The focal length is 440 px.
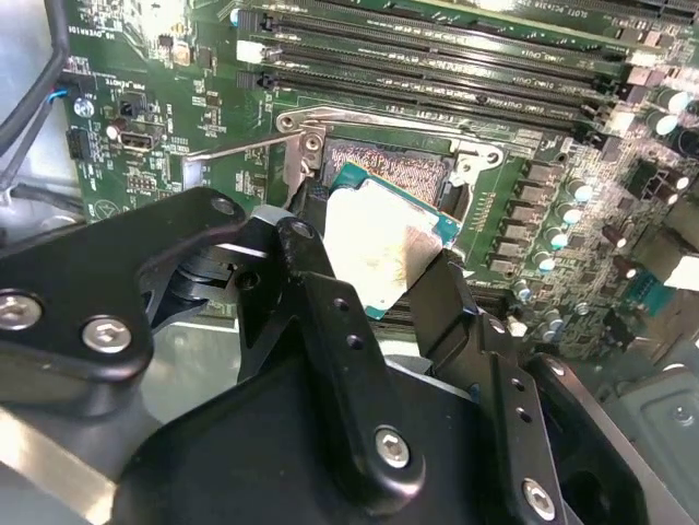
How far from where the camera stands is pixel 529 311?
0.747ft

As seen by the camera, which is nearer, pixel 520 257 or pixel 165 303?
pixel 165 303

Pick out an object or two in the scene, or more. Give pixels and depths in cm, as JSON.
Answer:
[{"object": "silvery-topped cpu", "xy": [383, 234], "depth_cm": 14.3}]

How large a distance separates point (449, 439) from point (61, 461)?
5.9 centimetres

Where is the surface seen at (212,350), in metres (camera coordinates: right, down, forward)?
(-0.073, 0.049, 0.235)

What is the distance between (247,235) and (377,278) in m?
0.059

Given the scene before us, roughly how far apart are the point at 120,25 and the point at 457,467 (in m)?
0.193

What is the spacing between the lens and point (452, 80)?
178 mm

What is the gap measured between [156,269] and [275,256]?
31mm

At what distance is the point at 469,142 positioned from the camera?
19.3 centimetres

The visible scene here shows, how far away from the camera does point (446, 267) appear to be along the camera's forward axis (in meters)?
0.141

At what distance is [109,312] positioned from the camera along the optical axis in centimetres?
6.3

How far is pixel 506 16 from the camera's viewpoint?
0.139 metres

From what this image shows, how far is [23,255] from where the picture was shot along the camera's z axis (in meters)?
0.065

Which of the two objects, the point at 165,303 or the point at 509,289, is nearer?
the point at 165,303

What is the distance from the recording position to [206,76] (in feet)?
0.587

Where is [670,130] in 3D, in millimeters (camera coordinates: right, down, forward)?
(137, -55, 182)

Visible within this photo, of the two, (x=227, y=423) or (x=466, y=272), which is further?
(x=466, y=272)
